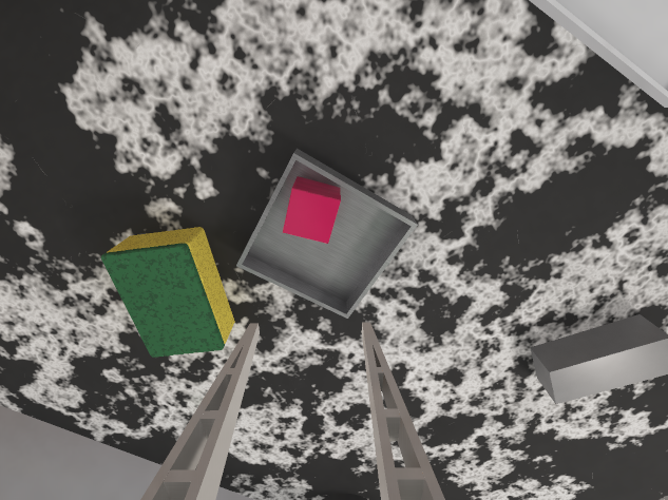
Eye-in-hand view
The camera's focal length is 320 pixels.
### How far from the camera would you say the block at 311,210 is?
24.0 cm

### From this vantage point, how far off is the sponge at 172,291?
27.0 cm

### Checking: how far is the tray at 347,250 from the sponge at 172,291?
15.4 cm

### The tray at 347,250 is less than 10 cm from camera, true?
no

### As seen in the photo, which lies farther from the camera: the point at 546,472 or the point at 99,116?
the point at 546,472

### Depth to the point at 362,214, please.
28.0 cm

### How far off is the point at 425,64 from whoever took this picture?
23.3 cm

